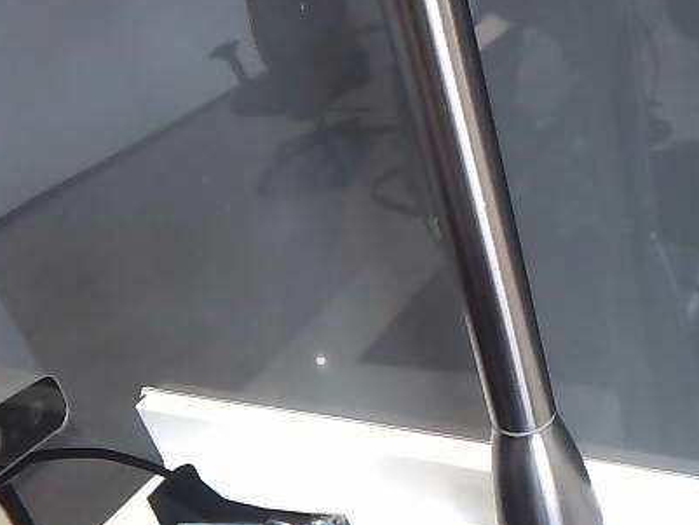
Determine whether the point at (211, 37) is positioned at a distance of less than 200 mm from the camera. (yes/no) no
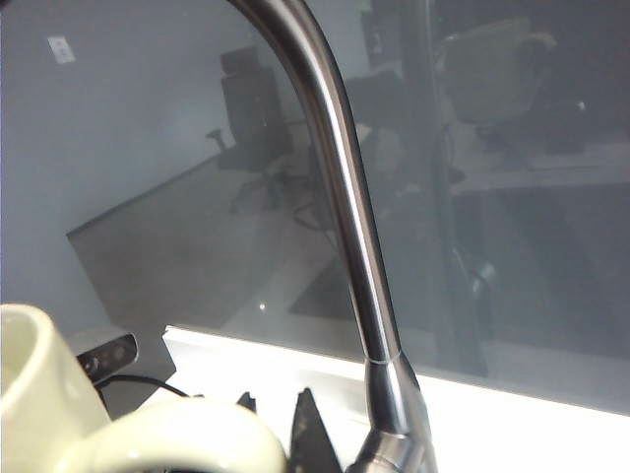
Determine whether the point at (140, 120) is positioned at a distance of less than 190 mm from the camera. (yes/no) no
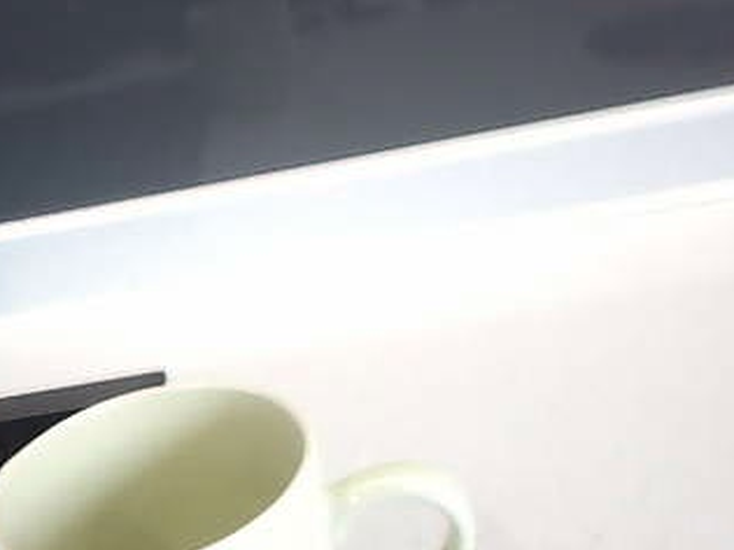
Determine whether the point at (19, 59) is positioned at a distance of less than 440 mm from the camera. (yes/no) no
